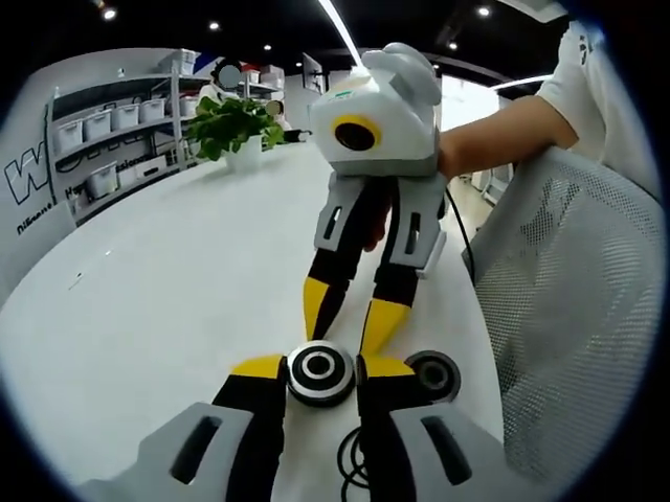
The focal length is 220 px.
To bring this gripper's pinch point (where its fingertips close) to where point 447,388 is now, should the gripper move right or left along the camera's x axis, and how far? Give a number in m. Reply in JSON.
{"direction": "right", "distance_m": 0.068}

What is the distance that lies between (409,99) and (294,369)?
171 mm

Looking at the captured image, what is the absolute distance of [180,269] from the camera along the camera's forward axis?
23.4cm

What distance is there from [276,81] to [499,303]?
459.7 centimetres

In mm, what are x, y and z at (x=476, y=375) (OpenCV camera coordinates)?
(109, 91, 119)

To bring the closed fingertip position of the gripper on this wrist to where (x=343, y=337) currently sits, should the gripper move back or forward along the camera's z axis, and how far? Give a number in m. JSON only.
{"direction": "forward", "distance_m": 0.046}

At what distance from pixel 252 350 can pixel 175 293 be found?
0.125 m

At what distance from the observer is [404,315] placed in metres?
0.125

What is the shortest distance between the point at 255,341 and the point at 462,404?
159 millimetres

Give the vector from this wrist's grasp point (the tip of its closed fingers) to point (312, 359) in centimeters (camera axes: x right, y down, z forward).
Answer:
(-1.4, 0.6, 0.9)

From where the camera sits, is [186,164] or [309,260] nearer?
[309,260]

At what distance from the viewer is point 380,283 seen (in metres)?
0.133

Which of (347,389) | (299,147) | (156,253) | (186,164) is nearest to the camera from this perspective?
(347,389)

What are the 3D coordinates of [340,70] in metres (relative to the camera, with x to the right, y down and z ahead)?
(0.256, -4.492, 4.044)

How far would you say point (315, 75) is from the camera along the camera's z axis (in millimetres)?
1582

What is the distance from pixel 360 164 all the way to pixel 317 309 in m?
0.103

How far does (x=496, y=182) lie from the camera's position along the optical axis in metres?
2.560

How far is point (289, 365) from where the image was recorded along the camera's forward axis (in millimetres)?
120

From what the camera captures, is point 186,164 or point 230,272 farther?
point 186,164

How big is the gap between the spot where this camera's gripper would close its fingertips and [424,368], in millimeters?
57

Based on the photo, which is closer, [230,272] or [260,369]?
[260,369]

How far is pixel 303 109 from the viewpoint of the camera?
4.503m

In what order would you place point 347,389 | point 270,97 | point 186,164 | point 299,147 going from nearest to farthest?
point 347,389
point 299,147
point 186,164
point 270,97

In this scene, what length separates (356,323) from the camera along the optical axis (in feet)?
0.567

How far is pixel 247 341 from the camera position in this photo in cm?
15.6

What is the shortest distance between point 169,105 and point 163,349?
2734 mm

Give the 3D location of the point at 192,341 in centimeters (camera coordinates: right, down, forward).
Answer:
(-11.6, 7.3, 15.0)
